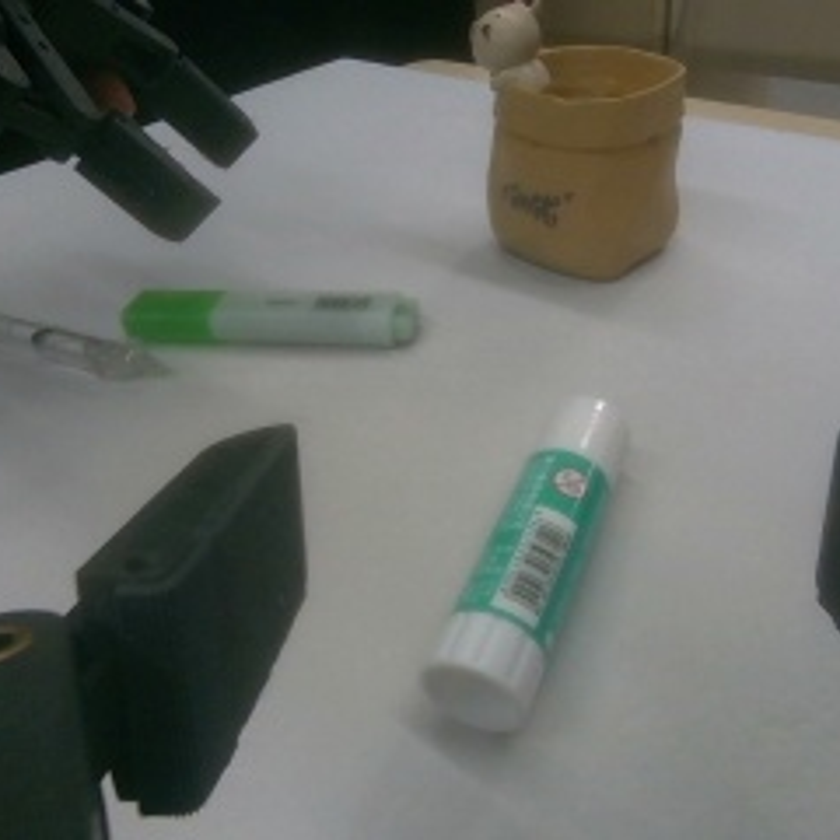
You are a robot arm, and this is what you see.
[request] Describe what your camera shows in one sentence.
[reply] A white tabletop holds a glue stick, a green and white marker, the clear tip of a pen-like object and a tan pot with a small animal figure on its rim, with dark gripper parts visible at the edges.
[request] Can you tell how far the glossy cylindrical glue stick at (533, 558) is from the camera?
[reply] about 18 centimetres
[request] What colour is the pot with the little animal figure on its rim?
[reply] The pot is a yellowish tan.
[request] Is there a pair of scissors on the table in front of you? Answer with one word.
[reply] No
